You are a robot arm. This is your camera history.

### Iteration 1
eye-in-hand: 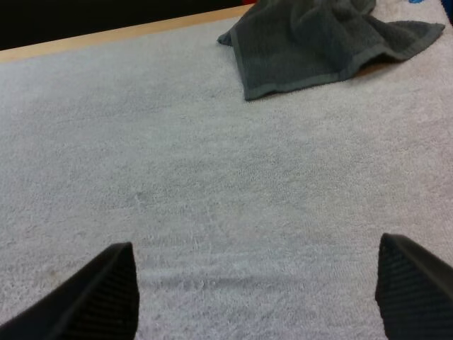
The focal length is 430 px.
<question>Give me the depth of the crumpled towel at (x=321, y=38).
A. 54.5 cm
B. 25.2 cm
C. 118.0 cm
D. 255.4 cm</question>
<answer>A.</answer>
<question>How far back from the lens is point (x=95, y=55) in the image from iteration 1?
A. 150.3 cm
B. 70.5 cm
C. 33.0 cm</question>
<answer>B.</answer>

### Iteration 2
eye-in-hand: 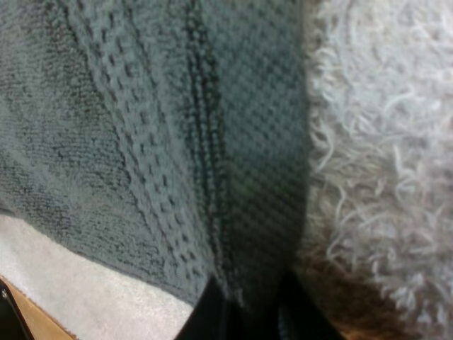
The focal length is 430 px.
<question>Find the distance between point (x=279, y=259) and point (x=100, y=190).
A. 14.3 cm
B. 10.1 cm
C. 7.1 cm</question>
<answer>B.</answer>
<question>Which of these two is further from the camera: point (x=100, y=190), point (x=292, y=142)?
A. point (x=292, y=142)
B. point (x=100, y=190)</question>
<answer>B.</answer>
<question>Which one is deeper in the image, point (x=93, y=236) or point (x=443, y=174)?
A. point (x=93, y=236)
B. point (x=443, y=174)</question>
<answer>A.</answer>

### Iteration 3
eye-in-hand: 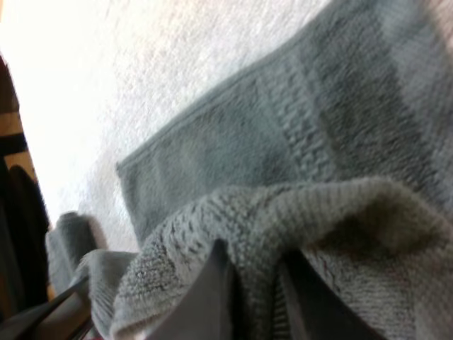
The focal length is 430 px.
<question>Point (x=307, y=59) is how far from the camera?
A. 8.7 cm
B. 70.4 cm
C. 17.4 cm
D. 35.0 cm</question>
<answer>C.</answer>
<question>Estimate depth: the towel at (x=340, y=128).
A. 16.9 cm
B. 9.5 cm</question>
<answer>A.</answer>
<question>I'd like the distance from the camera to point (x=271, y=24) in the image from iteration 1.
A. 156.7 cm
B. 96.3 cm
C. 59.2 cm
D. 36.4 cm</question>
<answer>C.</answer>
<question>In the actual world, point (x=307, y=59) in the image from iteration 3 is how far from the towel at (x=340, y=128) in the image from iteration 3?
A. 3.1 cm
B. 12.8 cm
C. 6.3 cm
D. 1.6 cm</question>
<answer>A.</answer>
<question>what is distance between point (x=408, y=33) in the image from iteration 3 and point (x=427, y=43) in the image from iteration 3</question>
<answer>0.7 cm.</answer>
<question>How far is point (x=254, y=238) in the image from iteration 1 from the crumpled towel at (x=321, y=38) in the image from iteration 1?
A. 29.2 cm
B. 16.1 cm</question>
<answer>A.</answer>
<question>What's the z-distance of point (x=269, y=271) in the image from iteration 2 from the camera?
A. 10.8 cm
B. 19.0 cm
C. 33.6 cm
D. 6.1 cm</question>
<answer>A.</answer>
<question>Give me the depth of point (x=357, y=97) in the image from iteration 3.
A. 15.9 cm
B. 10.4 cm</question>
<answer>A.</answer>
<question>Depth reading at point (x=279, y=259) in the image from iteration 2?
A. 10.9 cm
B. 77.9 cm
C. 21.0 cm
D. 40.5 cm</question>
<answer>A.</answer>
